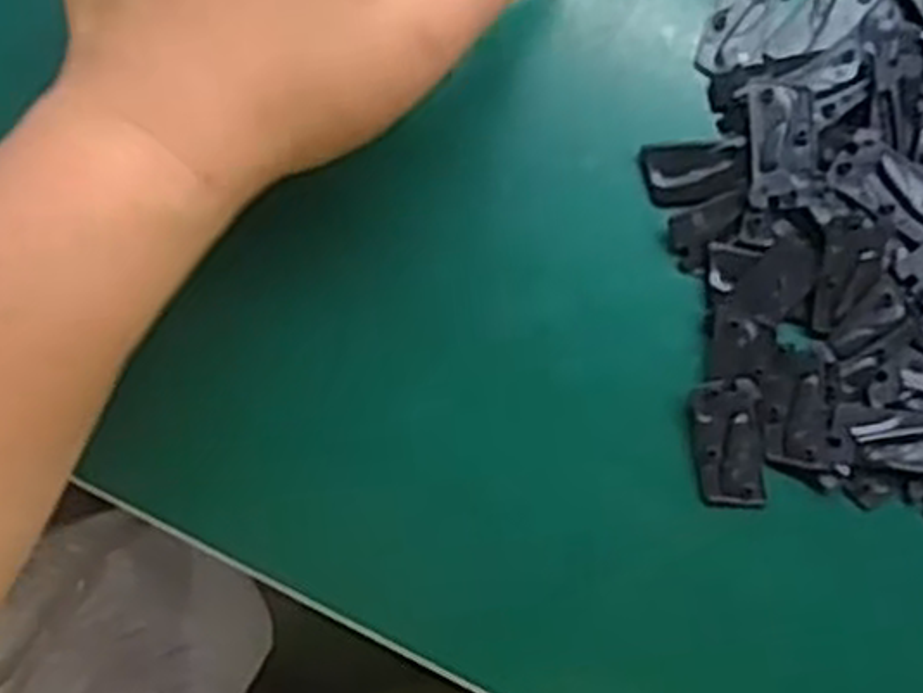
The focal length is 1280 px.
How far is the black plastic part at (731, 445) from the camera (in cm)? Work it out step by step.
Edge pixels: (722, 382), (732, 509)
True span ≈ 3.5 cm
Span in the image = sqrt((732 - 722)^2 + (509 - 382)^2) = 127 px
Distance = focal length * true span / span in the image = 1280 * 3.5 / 127 = 35.3 cm
